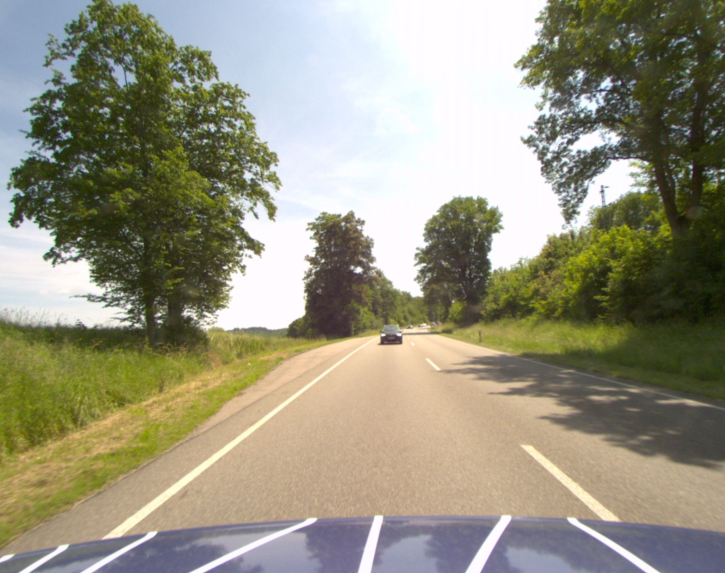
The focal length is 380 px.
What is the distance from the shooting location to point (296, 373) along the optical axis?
13.3 metres

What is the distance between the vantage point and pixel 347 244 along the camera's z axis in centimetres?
5654

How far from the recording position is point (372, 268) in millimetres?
56794

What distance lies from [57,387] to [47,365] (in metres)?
2.42

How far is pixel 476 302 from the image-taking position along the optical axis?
6133cm

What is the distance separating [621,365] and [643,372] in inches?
41.1

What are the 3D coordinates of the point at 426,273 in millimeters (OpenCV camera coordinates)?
(11477, -2154, 67012)

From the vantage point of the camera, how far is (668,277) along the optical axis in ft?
54.6

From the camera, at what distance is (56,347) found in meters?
11.4

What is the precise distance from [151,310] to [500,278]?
4727 cm

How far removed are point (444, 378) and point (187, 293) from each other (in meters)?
11.4

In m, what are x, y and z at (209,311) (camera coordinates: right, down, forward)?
(-8.29, 1.41, 20.90)

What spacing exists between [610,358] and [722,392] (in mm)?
5871

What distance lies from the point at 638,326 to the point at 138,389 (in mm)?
21636

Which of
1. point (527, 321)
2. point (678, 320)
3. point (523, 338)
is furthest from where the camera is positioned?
point (527, 321)

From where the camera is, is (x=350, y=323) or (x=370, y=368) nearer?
(x=370, y=368)

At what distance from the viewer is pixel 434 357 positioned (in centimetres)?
1752

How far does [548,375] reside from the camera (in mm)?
10817

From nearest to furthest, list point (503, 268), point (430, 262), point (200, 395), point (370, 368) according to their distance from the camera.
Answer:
point (200, 395), point (370, 368), point (503, 268), point (430, 262)

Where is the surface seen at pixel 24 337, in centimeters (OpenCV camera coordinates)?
(-997, 156, 1155)

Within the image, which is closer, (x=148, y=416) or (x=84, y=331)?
(x=148, y=416)

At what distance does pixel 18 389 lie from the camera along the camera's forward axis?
7579 mm

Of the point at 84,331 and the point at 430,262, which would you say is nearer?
the point at 84,331
